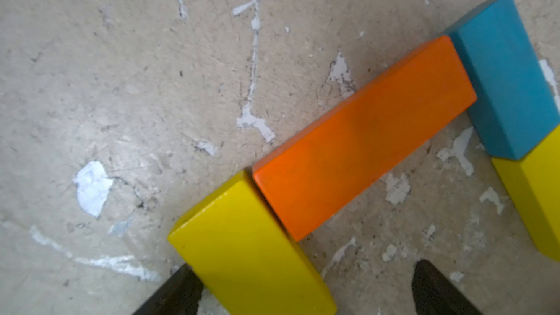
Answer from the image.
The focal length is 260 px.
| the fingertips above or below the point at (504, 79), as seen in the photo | Below |
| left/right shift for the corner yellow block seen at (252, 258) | Left 1.8 centimeters |
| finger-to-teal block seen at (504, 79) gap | 10.8 centimeters |
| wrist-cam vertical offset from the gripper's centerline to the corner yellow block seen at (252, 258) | Up 1.1 centimeters |
